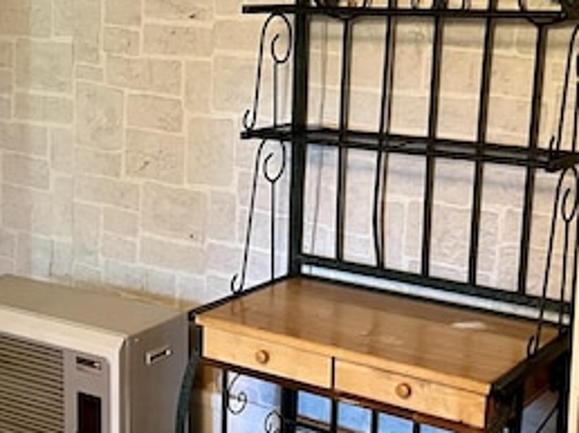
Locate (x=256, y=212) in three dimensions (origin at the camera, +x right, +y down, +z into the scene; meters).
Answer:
(-0.09, -0.01, 2.99)

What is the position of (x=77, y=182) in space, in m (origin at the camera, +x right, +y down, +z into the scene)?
(-0.67, -0.11, 3.38)

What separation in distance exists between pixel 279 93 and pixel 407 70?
379 millimetres

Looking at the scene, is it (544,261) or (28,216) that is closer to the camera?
(544,261)

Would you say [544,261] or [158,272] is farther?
[158,272]

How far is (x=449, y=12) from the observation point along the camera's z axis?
2.52 meters

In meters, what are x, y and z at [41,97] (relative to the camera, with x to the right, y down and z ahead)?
(-0.79, -0.38, 3.41)

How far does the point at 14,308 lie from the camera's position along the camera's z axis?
305 cm

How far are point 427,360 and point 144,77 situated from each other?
133 cm

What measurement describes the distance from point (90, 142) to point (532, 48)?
1425 millimetres

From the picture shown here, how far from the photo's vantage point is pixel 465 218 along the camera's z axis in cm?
266

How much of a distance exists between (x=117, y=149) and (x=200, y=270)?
1.51 ft

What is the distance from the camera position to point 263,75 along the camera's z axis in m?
2.92

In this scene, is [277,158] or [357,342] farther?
[277,158]

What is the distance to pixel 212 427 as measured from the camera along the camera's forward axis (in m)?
3.17

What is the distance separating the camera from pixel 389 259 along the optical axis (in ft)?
9.14

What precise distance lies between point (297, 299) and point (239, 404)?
1.79 feet

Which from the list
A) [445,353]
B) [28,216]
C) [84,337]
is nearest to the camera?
[445,353]

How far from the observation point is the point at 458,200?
2.67 m

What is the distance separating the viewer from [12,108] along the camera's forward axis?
350 centimetres

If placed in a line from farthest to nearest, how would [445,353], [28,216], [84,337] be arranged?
1. [28,216]
2. [84,337]
3. [445,353]

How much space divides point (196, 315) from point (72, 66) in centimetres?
113

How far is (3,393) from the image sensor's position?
3.06m
